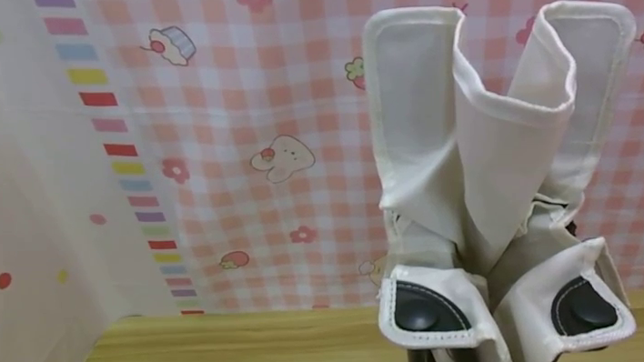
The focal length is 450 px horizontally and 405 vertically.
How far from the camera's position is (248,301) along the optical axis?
0.737 metres

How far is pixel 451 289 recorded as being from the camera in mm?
271

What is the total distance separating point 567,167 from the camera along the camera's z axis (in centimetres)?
28.7

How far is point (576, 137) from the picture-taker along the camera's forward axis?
0.276m

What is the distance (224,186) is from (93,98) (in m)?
0.162

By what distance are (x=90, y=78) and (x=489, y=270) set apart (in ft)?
1.514

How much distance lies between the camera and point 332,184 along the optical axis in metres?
0.602

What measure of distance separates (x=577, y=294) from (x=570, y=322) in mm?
29

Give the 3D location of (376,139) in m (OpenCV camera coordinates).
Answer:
(0.037, -0.031, 0.311)

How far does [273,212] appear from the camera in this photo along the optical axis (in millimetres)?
622

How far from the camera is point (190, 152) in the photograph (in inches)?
22.61

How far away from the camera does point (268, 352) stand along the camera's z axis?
684 millimetres

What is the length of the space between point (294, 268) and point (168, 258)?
0.172 m

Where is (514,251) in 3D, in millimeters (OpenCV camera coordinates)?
(145, 60, 322)

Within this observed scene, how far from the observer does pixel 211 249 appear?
2.172 feet

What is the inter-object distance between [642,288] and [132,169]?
2.437ft

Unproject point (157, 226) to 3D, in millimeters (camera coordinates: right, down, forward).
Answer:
(-210, 68, 663)

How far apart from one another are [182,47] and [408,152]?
30.2cm
